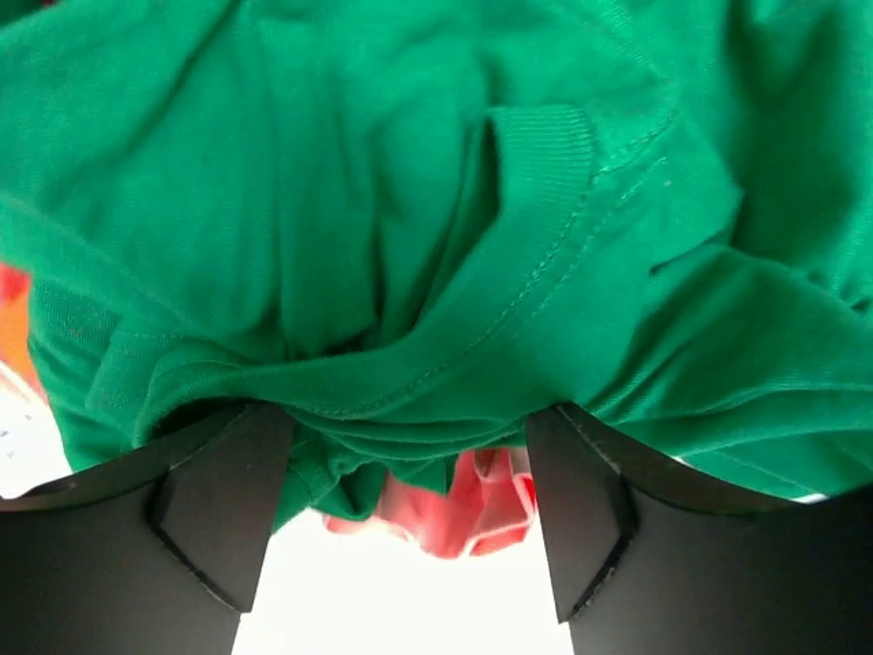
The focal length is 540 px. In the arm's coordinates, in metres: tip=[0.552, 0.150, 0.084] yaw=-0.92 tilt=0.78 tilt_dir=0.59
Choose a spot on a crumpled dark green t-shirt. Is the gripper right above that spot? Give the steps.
Crumpled dark green t-shirt: at (450, 205)
Spot straight below the gripper: (406, 392)
Offset right in the picture: about 0.009 m
Offset up in the picture: about 0.048 m
Picture right, in the arm's axes = (cos(yaw), sin(yaw)) = (cos(-0.92), sin(-0.92)) = (0.606, -0.796)
Picture up, in the arm's axes = (-sin(yaw), cos(yaw)) = (0.796, 0.606)
Move = offset right * picture right + offset up * picture up = 0.009 * (0.606, -0.796) + 0.048 * (0.796, 0.606) = (0.044, 0.022) m
Goal = tip + move = (0.552, 0.150) + (0.044, 0.022) = (0.596, 0.172) m
Length of the move = sqrt(0.044^2 + 0.022^2) = 0.049 m
Lined up (within 0.02 m)? 0.049 >= 0.02, so no
